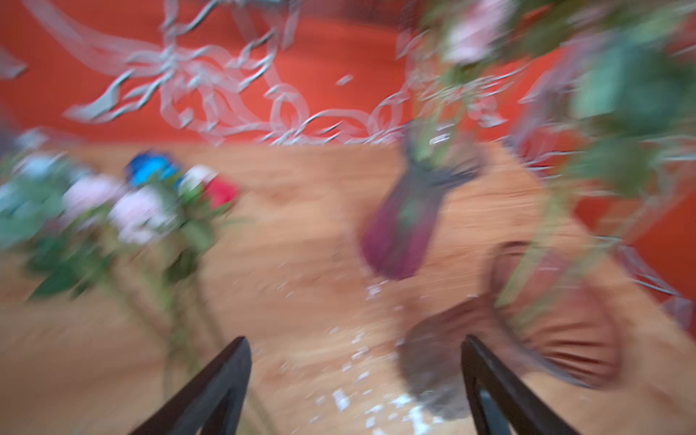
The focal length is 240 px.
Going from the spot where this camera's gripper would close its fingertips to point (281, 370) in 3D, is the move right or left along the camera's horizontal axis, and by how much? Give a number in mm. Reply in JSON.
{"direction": "left", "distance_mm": 88}

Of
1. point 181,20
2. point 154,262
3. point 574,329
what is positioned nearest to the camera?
point 574,329

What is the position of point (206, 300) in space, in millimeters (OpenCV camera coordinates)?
(-200, 116, 334)

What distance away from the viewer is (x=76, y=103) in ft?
1.39

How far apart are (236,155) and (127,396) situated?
399 millimetres

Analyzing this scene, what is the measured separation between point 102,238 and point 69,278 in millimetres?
72

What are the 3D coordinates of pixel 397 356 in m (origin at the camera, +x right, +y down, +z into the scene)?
(0.061, 0.186, 0.333)

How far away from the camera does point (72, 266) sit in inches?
12.28

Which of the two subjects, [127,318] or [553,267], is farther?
[127,318]

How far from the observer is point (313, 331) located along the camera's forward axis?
1.097 feet

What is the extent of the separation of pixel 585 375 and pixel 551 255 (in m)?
0.08

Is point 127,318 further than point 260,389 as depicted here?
Yes

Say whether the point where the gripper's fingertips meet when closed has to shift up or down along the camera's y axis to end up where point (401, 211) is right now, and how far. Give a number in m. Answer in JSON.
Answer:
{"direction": "up", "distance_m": 0.049}

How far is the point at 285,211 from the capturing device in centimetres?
45.5

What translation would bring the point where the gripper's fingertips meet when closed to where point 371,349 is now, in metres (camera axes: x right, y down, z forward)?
(0.027, 0.127, 0.237)

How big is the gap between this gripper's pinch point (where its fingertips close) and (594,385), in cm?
16.0

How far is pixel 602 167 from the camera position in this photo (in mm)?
151

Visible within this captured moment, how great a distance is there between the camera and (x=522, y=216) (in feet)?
1.85

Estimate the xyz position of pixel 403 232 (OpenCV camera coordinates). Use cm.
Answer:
(7.1, 2.8, 33.4)

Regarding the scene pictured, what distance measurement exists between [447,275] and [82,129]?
71.6 cm

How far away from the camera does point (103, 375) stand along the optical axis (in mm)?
267

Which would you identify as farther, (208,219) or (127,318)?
(208,219)

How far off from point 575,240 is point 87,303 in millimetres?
866

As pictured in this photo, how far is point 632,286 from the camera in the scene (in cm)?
48.7

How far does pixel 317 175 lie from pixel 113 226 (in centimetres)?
33.9

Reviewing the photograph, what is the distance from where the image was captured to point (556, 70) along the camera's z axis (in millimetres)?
664

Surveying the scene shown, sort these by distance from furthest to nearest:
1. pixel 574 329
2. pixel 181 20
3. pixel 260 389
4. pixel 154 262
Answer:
pixel 181 20 > pixel 154 262 > pixel 260 389 > pixel 574 329
